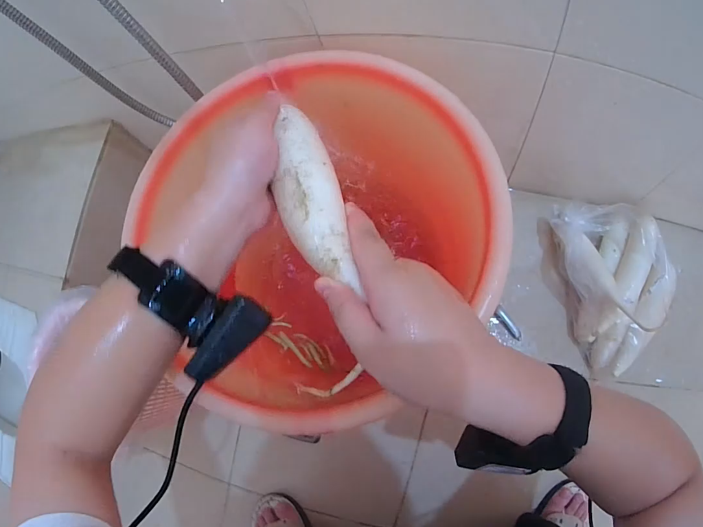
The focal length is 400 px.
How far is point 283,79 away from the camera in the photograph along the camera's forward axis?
0.368 m

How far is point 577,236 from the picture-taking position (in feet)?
1.700

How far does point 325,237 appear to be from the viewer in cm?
25.5

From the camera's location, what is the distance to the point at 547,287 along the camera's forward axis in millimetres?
615

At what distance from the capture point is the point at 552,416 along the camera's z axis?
0.199 meters

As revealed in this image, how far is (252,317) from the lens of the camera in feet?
0.861

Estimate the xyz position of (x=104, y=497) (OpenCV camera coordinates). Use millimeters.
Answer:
(-157, 157, 191)

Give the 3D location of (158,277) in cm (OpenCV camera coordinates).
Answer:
(-12.3, 0.8, 23.3)

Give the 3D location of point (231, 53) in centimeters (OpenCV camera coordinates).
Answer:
(-12.0, -23.0, 37.2)

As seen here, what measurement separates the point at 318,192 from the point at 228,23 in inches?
9.89

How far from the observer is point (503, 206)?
0.287 metres

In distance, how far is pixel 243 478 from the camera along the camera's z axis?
1.975 feet

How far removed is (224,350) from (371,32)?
33.2 cm

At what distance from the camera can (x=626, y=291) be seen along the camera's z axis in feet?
1.627

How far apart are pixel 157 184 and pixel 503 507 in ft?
2.187
